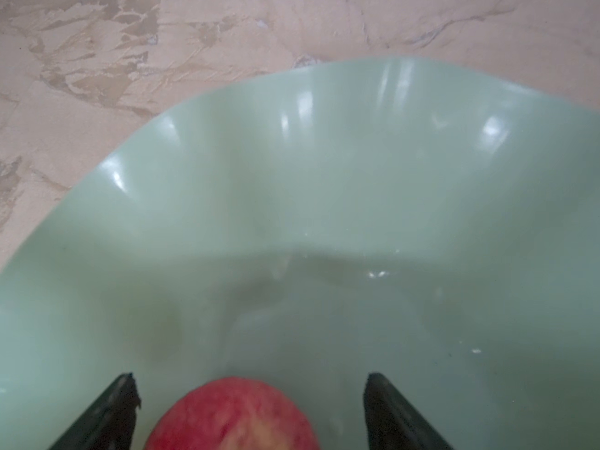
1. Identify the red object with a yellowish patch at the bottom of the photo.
It looks like an apple.
2. Which is more close to camera, the bowl at (339, 162) or the spot at (350, 24)?
the bowl at (339, 162)
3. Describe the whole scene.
A pale green, glossy bowl fills most of the view, resting on a pinkish-beige surface with worn, mottled patches. A red apple with a yellowish patch is partly visible at the bottom edge, between two dark gripper fingers.
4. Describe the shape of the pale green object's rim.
The rim is curved and gently wavy.
5. In this picture, how far from the camera is the red apple at (229, 439)? No need to be exact. Don't use digits.
eight centimetres
